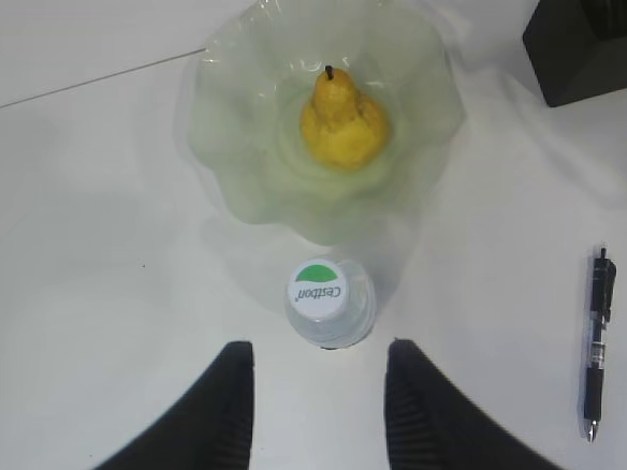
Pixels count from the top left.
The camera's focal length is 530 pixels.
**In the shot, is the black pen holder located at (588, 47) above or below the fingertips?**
Above

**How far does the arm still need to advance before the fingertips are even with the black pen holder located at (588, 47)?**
29.3 cm

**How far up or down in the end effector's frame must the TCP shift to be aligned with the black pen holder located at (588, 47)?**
6.5 cm up

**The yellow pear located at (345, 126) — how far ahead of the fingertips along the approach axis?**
30.7 cm

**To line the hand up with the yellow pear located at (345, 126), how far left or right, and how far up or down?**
2.4 cm right and 0.9 cm up

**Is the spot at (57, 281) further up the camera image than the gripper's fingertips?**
Yes

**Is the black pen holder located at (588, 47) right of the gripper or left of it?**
Right

